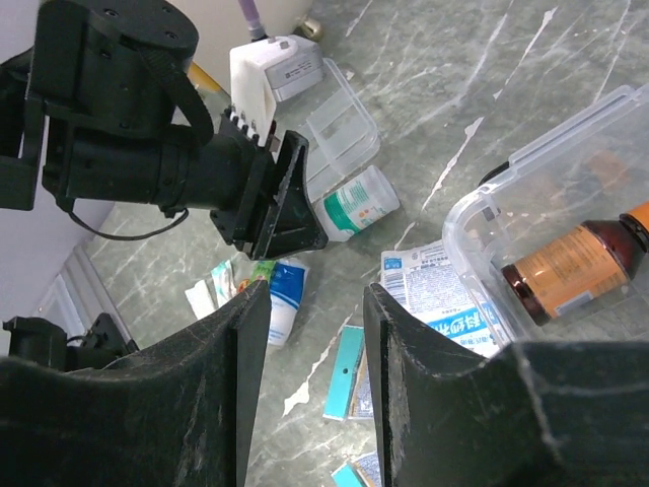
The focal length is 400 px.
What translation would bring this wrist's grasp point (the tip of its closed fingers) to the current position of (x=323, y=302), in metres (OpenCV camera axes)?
(-0.005, 0.043, 0.235)

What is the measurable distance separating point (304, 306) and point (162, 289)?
0.240m

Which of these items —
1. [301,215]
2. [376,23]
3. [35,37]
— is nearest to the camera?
[35,37]

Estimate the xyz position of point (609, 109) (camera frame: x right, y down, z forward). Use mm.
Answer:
(134, -63, 190)

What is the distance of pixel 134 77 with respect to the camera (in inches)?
7.59

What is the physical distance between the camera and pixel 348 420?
0.333 metres

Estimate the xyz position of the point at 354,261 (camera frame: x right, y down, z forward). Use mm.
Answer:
(21, 20, 381)

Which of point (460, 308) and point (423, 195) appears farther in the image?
point (423, 195)

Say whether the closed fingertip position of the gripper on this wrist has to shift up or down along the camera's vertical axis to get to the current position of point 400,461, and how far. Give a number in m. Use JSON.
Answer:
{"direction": "down", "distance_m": 0.023}

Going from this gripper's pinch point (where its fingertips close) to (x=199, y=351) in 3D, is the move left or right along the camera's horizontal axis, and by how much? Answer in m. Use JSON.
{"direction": "left", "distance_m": 0.024}

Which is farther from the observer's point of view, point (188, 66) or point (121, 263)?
point (121, 263)

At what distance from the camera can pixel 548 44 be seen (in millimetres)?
346

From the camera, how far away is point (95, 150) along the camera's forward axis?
0.738 ft

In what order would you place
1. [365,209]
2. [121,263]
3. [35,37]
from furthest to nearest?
[121,263], [365,209], [35,37]

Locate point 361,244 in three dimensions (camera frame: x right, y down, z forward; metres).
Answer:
(0.028, 0.003, 0.383)

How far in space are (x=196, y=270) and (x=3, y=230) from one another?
0.363 metres

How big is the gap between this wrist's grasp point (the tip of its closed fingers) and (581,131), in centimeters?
15.1

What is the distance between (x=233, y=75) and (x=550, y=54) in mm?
270

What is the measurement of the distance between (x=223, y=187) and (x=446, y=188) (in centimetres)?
19.3

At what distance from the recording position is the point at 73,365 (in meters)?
0.454

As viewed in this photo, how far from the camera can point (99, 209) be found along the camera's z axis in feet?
2.236

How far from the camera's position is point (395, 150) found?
39.6cm

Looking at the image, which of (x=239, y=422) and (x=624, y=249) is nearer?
(x=239, y=422)

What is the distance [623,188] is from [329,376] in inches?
10.79

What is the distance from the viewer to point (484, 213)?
0.218 m

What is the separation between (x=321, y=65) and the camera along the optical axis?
261 millimetres

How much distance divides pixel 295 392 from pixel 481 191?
257 millimetres
